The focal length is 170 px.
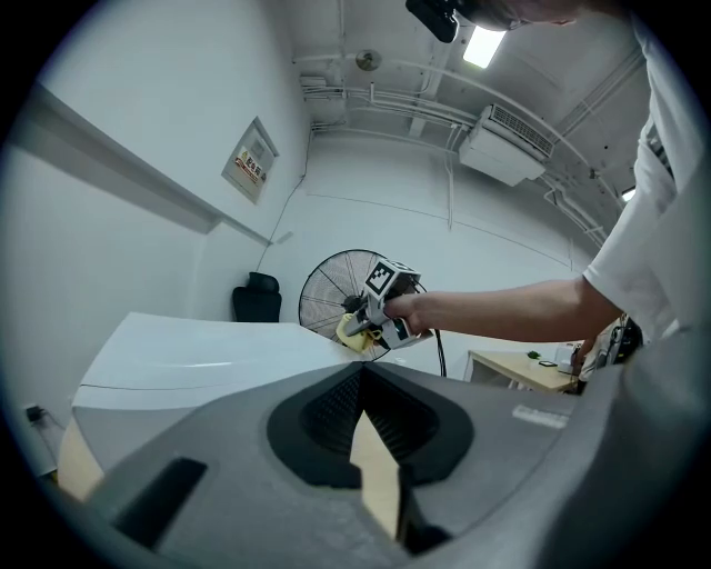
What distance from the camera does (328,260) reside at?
1006 millimetres

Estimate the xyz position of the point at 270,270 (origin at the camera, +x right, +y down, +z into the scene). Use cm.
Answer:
(-94.0, -12.7, 164.2)

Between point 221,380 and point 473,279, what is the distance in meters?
2.099

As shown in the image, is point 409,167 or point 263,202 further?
point 409,167

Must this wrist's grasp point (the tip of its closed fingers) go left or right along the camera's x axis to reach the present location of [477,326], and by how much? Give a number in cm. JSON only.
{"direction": "right", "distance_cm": 17.3}

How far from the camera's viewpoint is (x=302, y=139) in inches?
59.58

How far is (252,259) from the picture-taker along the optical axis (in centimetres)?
136.0

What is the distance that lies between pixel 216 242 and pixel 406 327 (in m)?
1.315

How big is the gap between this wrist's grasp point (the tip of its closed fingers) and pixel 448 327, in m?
0.204

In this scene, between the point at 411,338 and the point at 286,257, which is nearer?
the point at 411,338

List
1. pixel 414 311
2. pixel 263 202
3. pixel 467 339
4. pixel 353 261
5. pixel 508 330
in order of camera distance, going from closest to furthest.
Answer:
pixel 508 330 < pixel 414 311 < pixel 353 261 < pixel 263 202 < pixel 467 339

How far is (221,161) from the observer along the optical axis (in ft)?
2.377

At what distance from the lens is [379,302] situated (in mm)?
296

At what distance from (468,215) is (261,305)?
2.422 metres

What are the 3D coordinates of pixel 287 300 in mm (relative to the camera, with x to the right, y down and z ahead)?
(-744, 183, 1631)

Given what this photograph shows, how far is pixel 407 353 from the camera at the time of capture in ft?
5.203

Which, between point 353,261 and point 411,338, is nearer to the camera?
point 411,338

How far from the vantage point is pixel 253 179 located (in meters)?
1.097

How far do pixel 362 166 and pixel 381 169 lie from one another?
225 millimetres

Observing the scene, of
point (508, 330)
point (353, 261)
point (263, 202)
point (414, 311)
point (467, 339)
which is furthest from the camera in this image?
point (467, 339)

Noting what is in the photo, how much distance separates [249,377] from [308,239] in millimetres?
1654

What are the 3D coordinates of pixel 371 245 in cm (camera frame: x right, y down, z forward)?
(11.8, -38.5, 168.8)

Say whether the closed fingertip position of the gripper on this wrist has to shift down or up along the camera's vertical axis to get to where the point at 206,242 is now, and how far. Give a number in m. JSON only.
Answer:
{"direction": "up", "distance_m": 0.323}

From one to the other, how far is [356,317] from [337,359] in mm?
94

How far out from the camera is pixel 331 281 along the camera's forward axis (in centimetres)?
104.8

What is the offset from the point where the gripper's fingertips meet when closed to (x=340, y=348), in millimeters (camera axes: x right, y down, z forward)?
(-55, 105, 277)

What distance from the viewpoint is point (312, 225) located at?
1.693 meters
